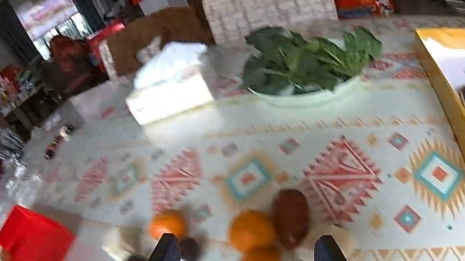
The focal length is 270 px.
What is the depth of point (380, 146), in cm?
24.0
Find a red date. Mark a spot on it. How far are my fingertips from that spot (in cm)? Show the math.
Where the fingertips would meet: at (247, 243), depth ≈ 12.9 cm
Red date: at (291, 216), depth ≈ 19.3 cm
Ahead = object depth - fingertip depth = 19.3 - 12.9 = 6.4 cm
Right of the fingertips ≈ 3.2 cm
Down from the fingertips ≈ -0.2 cm
Total distance = sqrt(ahead^2 + right^2 + down^2) = sqrt(6.4^2 + 3.2^2 + (-0.2)^2) = 7.2 cm
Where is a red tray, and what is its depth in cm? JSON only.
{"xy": [33, 239], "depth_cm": 33.3}
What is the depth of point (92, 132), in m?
0.532
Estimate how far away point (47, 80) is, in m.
2.765
